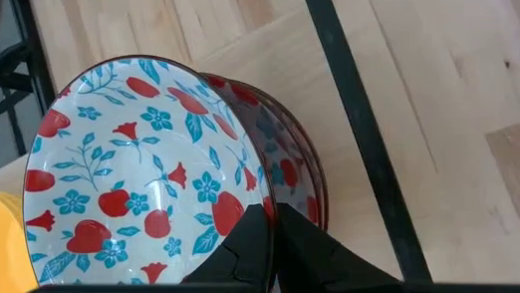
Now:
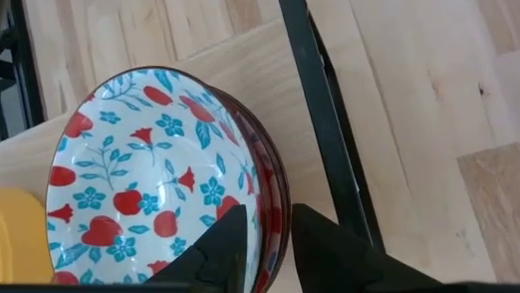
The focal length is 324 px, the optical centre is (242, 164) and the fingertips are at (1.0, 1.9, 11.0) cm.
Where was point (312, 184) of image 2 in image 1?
[349, 171]
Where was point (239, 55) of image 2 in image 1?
[261, 47]
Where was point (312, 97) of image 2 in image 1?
[342, 83]
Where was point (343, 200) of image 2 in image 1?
[381, 185]
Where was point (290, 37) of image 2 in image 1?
[316, 24]
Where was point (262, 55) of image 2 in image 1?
[285, 46]
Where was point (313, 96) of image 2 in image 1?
[343, 82]
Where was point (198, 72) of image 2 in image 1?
[220, 68]
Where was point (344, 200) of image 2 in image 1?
[382, 185]
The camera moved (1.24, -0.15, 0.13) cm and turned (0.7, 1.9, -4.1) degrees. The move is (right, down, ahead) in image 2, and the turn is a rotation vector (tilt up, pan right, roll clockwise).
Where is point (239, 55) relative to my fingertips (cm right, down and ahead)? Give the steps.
Match in image 1: (261, 47)
Lens distortion: small
Without the rotation = (261, 47) rotated by (-0.7, -1.9, 4.1) degrees = (258, 53)
Disparity in x = 258 - 239 = 19 px
Pixels from centre = 258 - 242 = 16 px
Depth = (focal length · move right - pixels from centre · move ahead) / disparity = (324 · 1.24 - 16 · 0.13) / 19 = (401.76 - 2.08) / 19 = 399.68 / 19 = 21.0 cm
Right of the camera = (x - centre x) · depth / focal length = (239 - 242) · 21.0 / 324 = -0.2 cm
Down from the camera = (y - centre y) · depth / focal length = (55 - 164) · 21.0 / 324 = -7.1 cm
From the fingertips = (right, down, depth) - fingertips = (-0.2, -7.1, 21.0) - (1.0, 1.9, 11.0) = (-1.2, -9.0, 10.0) cm
If I closed now, would that point be between the fingertips? no
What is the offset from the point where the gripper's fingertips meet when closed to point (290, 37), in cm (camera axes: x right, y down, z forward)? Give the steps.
Match in image 1: (316, 24)
Lens distortion: small
Without the rotation = (316, 24) rotated by (-0.7, -1.9, 4.1) degrees = (314, 35)
Disparity in x = 314 - 290 = 24 px
Pixels from centre = 314 - 242 = 72 px
Depth = (focal length · move right - pixels from centre · move ahead) / disparity = (324 · 1.24 - 72 · 0.13) / 24 = (401.76 - 9.36) / 24 = 392.4 / 24 = 16.3 cm
Right of the camera = (x - centre x) · depth / focal length = (290 - 242) · 16.3 / 324 = 2.4 cm
Down from the camera = (y - centre y) · depth / focal length = (37 - 164) · 16.3 / 324 = -6.4 cm
From the fingertips = (right, down, depth) - fingertips = (2.4, -6.4, 16.3) - (1.0, 1.9, 11.0) = (1.4, -8.3, 5.3) cm
If I closed now, would that point be between the fingertips? no
